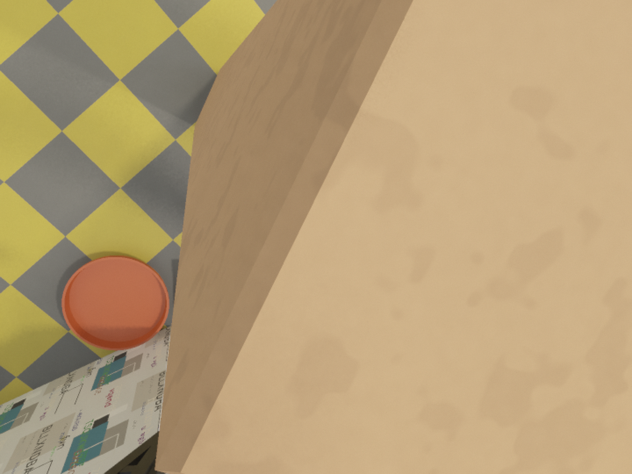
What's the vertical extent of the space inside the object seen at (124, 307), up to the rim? 0.6 cm
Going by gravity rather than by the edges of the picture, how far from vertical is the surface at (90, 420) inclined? 0 degrees
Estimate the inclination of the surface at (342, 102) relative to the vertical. 45 degrees
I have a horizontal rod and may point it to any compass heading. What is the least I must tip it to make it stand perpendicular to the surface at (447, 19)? 90 degrees
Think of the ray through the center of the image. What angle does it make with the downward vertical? 20 degrees
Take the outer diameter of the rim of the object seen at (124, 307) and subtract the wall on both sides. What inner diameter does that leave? 5.0 cm
